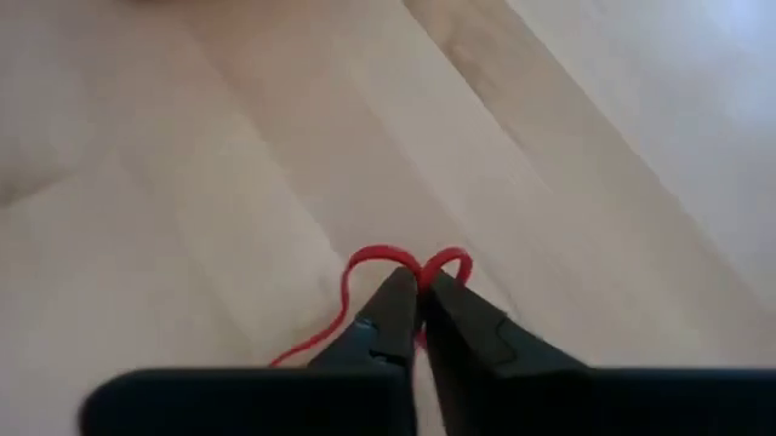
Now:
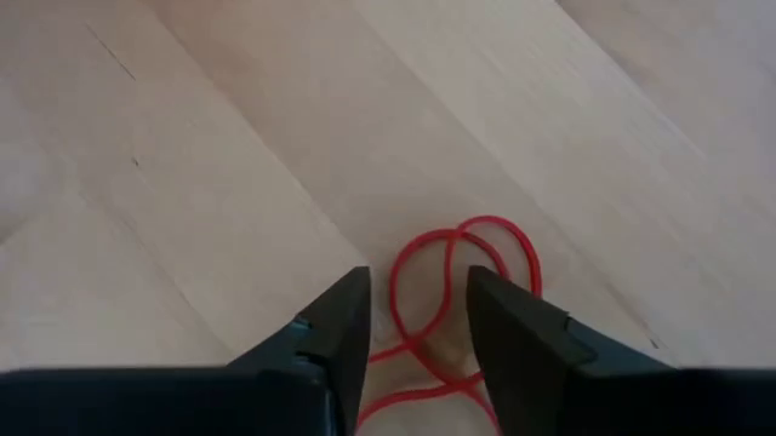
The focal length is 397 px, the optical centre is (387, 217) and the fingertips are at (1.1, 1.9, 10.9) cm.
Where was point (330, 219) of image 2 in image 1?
[312, 217]
